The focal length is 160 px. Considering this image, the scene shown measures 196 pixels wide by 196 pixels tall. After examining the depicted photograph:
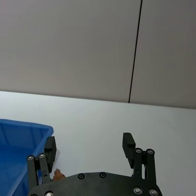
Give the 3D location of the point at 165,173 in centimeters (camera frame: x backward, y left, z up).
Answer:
(-33.6, -13.6, -15.4)

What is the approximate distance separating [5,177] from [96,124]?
0.254 metres

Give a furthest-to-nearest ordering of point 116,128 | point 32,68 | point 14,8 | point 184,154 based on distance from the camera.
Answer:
point 32,68 → point 14,8 → point 116,128 → point 184,154

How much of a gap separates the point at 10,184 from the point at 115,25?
472 mm

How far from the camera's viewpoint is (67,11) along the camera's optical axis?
1.550 ft

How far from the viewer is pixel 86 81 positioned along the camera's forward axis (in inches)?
22.35

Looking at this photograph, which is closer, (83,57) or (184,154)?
(184,154)

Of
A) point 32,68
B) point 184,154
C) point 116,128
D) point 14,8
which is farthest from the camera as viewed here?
point 32,68

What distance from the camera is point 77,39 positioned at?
50.6 centimetres

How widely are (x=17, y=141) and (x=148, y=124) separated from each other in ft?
1.158

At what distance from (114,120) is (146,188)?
0.381m

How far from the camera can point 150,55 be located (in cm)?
49.7

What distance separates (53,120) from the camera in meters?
0.477

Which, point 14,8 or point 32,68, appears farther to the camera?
point 32,68

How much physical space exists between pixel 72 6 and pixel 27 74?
28.6 centimetres

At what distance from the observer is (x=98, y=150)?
382 mm

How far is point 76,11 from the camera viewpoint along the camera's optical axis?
0.470m

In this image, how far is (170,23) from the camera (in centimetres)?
44.9

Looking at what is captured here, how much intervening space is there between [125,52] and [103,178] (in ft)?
1.465

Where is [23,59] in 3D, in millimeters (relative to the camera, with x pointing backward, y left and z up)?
(-559, 271, 138)

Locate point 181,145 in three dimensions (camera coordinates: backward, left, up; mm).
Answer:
(-408, -204, -115)

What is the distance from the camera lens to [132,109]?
536mm

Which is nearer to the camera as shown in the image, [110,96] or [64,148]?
[64,148]
